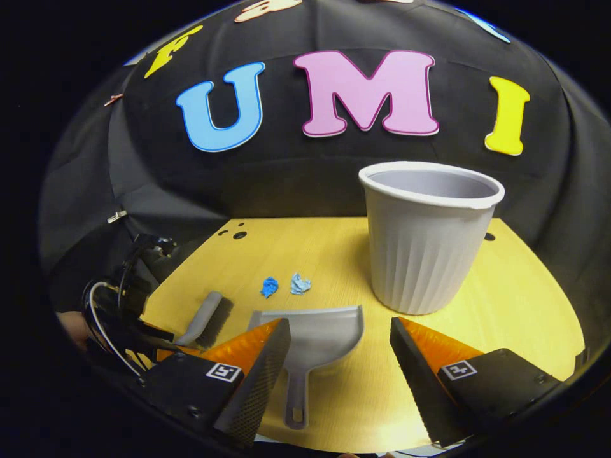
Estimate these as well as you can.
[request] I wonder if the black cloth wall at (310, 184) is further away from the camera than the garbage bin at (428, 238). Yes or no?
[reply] Yes
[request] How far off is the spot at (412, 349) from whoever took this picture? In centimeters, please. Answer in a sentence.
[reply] The spot at (412, 349) lies at roughly 8.5 cm from the camera.
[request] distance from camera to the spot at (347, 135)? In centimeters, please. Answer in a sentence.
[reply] The spot at (347, 135) sits 49.2 cm from the camera.
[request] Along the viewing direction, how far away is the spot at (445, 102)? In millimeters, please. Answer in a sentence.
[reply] The range from the camera to the spot at (445, 102) is 333 mm.
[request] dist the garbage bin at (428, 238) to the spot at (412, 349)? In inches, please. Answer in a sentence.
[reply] The actual distance between the garbage bin at (428, 238) and the spot at (412, 349) is close to 5.9 in.
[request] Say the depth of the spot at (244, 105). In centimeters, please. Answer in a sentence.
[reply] Seen from the camera, the spot at (244, 105) lies at a depth of 48.3 cm.
